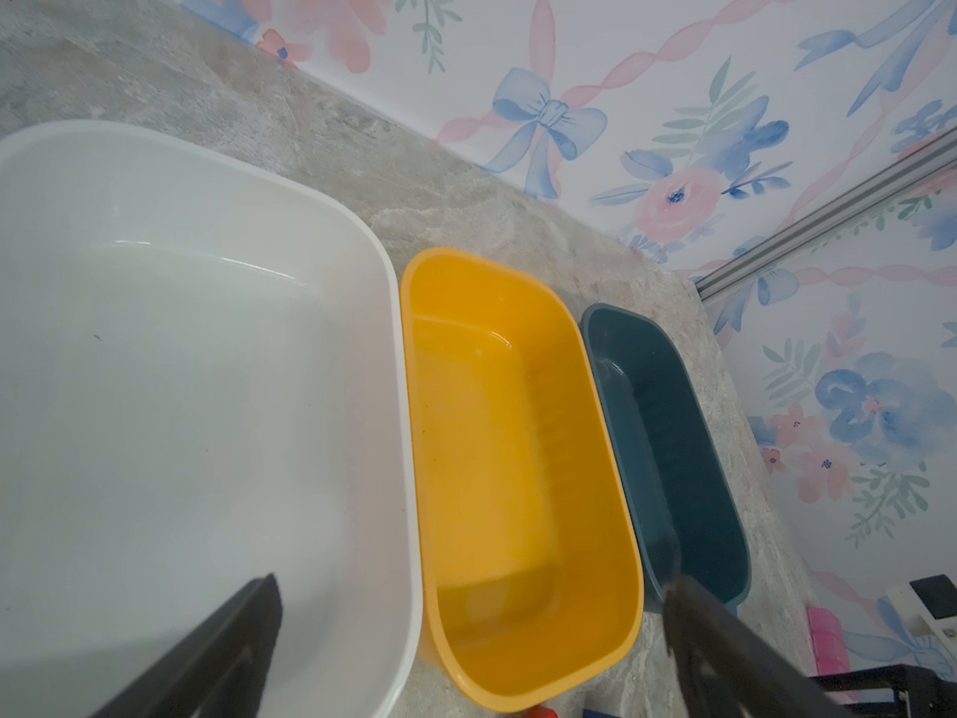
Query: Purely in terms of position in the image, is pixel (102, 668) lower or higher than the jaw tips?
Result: lower
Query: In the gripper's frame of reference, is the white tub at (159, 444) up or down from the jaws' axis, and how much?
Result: down by 3.0 centimetres
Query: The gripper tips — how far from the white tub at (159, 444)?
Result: approximately 18.0 centimetres
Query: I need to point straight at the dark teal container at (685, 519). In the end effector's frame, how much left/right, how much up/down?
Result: right by 21.5 centimetres / down by 21.5 centimetres
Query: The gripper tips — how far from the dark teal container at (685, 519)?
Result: approximately 38.0 centimetres
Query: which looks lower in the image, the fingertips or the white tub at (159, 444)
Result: the fingertips
